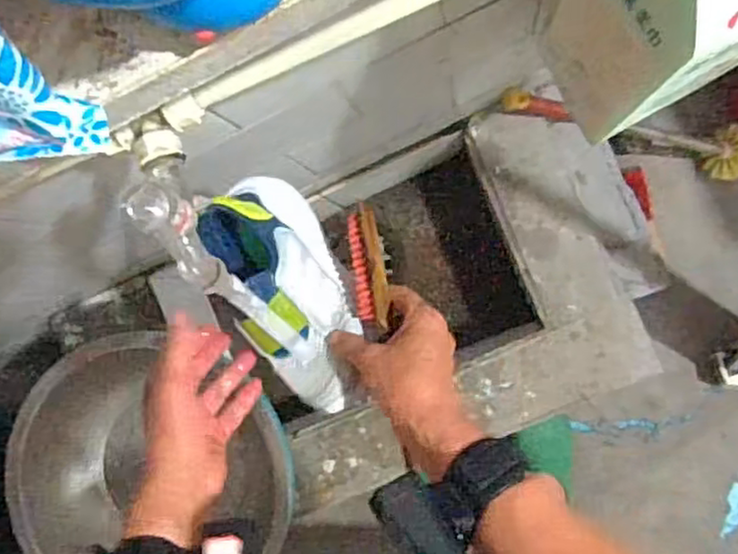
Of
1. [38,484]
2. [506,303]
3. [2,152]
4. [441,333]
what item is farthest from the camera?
[506,303]

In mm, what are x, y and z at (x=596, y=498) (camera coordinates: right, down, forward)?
(387, 377, 1168)

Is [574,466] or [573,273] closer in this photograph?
[573,273]

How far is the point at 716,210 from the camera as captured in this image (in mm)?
1113

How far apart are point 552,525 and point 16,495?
2.549ft

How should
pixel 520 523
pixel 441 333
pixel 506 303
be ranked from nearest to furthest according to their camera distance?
pixel 520 523 → pixel 441 333 → pixel 506 303

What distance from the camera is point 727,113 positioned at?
104.7 centimetres

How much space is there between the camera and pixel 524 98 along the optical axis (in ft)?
2.966

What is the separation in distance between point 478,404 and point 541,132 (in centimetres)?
38.7

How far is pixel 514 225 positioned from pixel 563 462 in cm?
44.4

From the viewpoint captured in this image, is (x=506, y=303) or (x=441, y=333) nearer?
(x=441, y=333)

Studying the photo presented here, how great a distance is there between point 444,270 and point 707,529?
0.616m

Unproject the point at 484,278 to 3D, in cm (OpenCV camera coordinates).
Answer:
(19.4, 0.2, 114.8)

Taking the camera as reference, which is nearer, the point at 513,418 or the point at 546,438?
the point at 513,418

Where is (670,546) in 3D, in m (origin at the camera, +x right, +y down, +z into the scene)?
(0.507, 0.452, 1.155)

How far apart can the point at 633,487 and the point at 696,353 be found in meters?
0.249

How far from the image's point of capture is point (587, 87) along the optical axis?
0.508 meters

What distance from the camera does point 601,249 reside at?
0.946 meters

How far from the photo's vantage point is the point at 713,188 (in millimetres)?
1106

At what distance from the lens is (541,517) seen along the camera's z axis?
384 millimetres

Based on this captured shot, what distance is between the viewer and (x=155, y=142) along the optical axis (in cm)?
43.6

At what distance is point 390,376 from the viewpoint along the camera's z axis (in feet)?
1.582

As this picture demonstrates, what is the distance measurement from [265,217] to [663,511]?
94.4 cm
